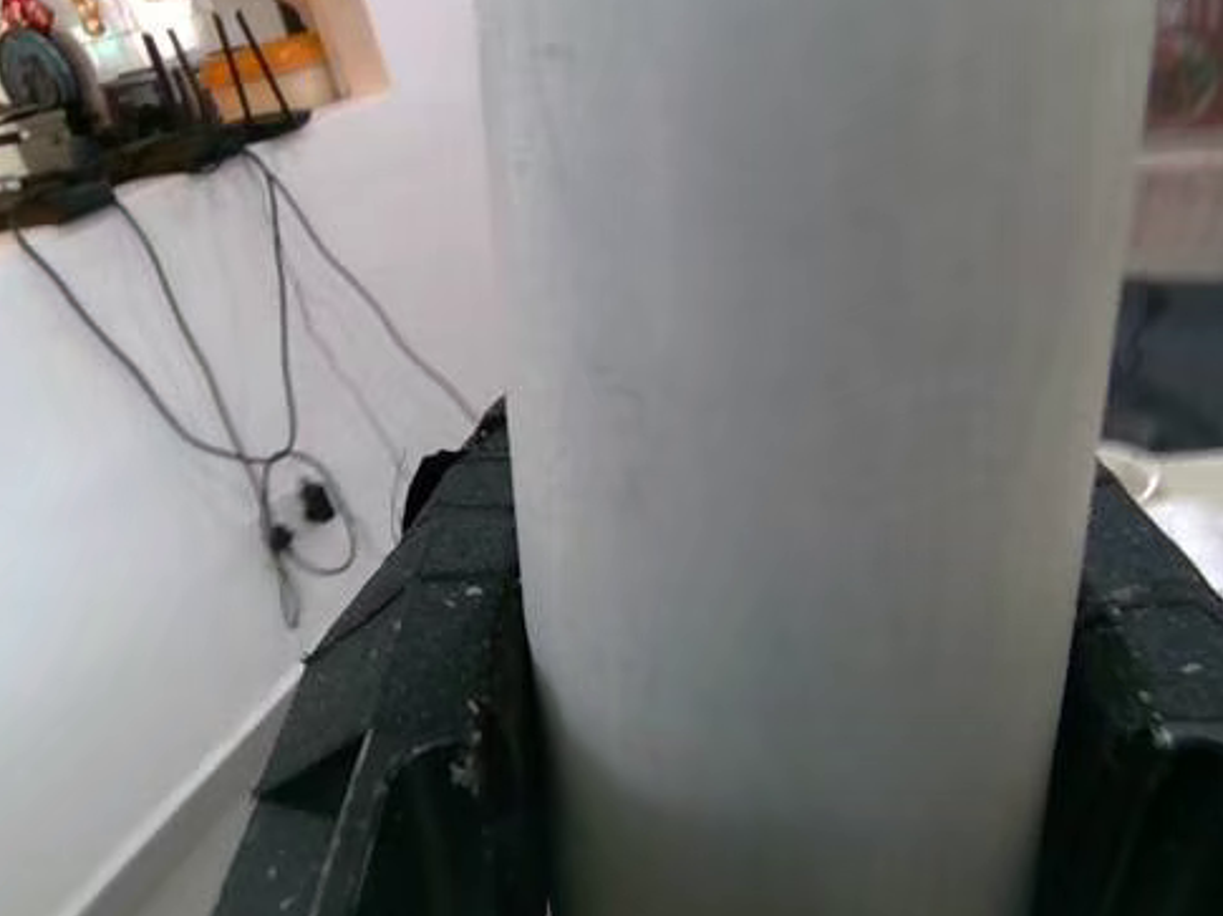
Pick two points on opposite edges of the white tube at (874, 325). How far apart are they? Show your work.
Actual span ~ 3.3 cm
Endpoints: (515, 325), (1110, 325)
Span in the image = 1110 - 515 = 595 px
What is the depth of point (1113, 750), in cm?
6.1
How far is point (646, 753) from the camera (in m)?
0.06
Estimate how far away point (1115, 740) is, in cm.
6.1
